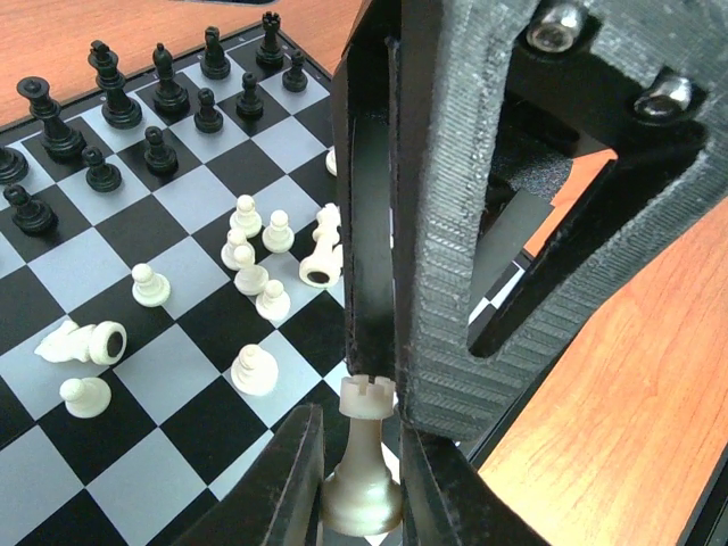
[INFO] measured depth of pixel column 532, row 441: 0.227 m
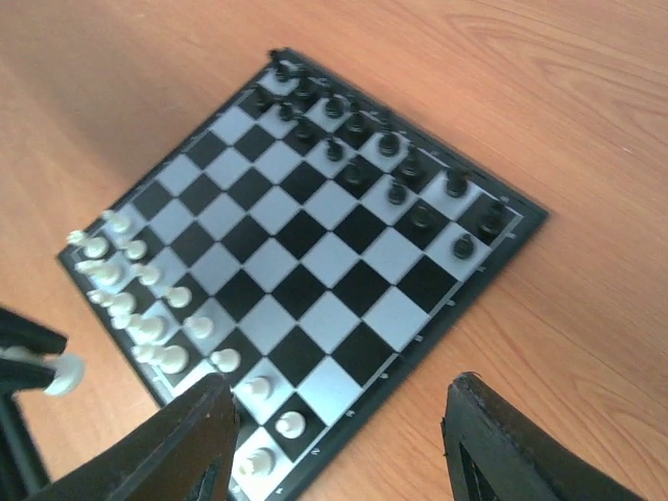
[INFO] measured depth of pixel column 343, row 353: 0.272 m
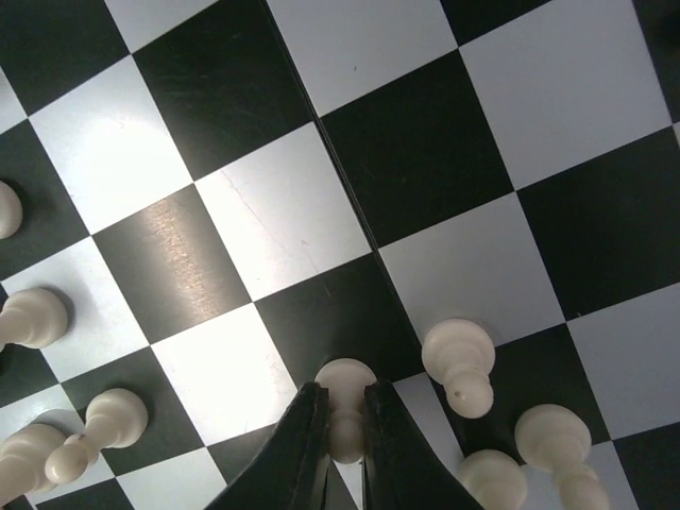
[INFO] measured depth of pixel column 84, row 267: 0.106 m
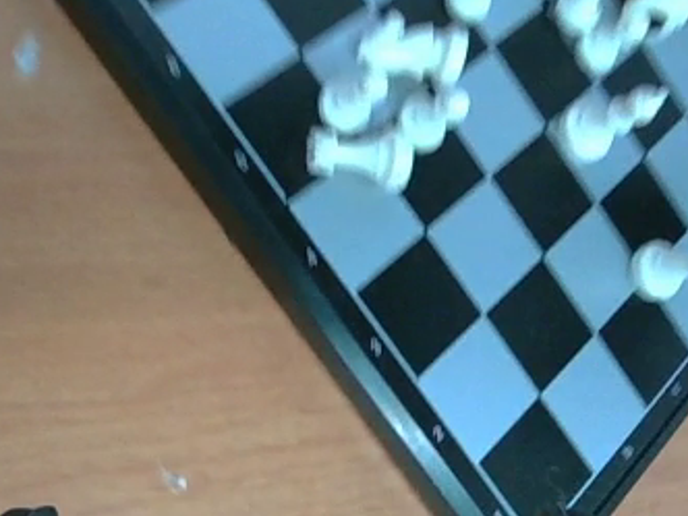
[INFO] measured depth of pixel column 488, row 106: 0.267 m
